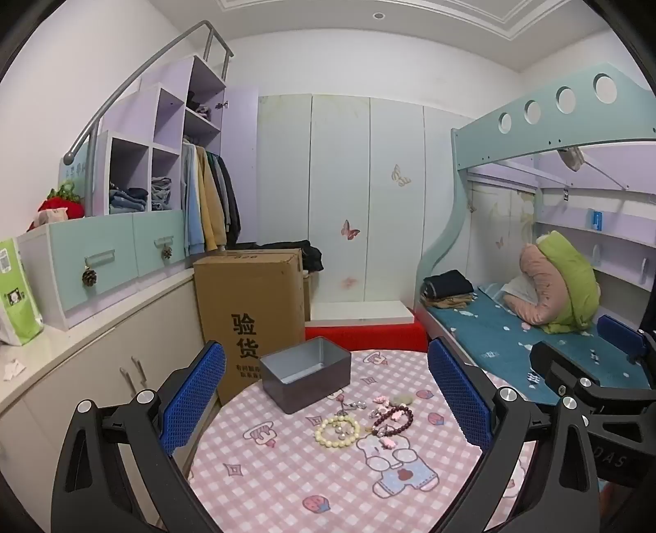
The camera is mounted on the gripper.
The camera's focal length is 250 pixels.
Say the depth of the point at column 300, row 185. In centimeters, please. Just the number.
159.8
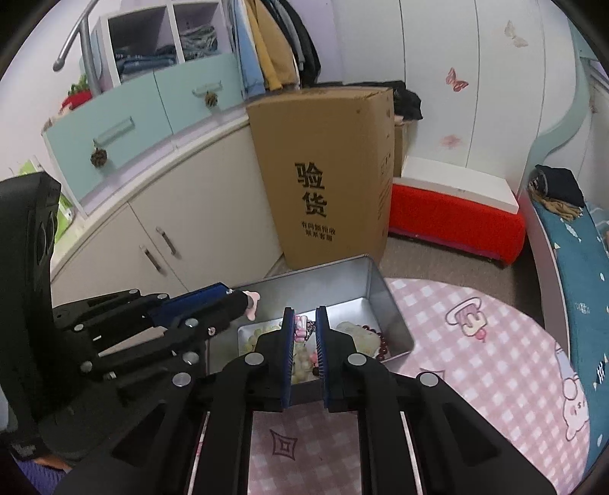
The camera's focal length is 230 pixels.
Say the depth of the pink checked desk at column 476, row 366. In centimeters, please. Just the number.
16.4
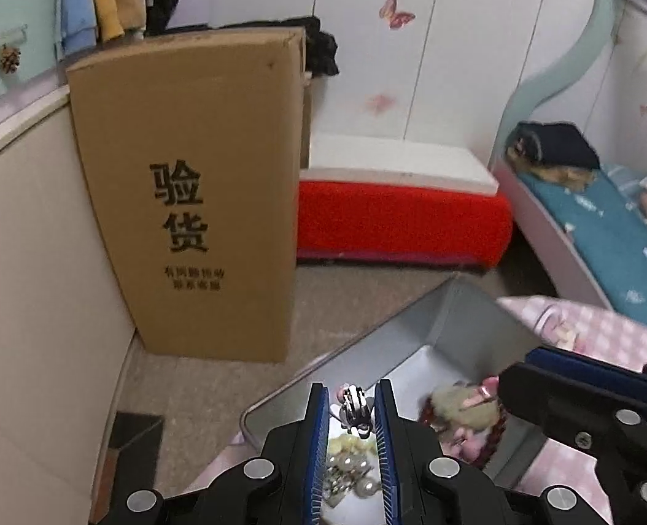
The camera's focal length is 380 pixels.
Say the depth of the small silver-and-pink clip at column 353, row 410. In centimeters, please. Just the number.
12.3
